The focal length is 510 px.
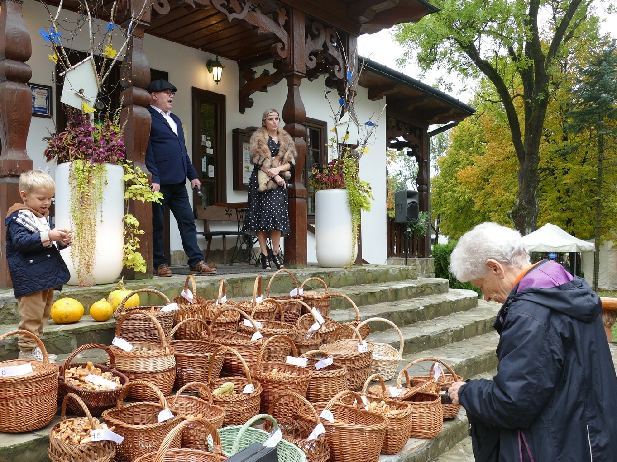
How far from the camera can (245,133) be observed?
8291mm

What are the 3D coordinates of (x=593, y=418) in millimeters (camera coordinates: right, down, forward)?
(971, 640, 1768)

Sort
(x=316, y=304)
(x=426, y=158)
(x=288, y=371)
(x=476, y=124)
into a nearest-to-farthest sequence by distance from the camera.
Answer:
(x=288, y=371) → (x=316, y=304) → (x=426, y=158) → (x=476, y=124)

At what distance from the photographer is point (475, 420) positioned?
6.80 ft

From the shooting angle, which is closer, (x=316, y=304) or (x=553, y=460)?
(x=553, y=460)

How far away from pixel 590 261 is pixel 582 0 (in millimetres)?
14305

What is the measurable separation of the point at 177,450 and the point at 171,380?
29.9 inches

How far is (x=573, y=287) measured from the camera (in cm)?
187

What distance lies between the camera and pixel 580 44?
17.5 meters

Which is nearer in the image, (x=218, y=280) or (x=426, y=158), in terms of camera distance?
(x=218, y=280)

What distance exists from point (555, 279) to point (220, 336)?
240 cm

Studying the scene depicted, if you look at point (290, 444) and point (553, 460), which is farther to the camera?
point (290, 444)

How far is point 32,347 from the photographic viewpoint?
3.03 metres

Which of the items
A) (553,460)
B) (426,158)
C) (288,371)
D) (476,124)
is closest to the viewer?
(553,460)

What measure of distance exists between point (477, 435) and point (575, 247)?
17.5 metres

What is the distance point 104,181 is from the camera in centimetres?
422

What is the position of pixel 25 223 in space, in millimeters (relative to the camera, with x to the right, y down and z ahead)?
(-1686, -42, 3010)

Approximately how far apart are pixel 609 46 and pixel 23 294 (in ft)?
64.5

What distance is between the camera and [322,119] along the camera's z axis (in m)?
10.0

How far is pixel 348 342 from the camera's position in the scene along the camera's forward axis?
13.0 feet

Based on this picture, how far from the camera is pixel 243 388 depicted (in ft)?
10.2

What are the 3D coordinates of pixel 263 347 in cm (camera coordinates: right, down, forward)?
(-28, 72, 315)

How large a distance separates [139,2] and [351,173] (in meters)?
3.42
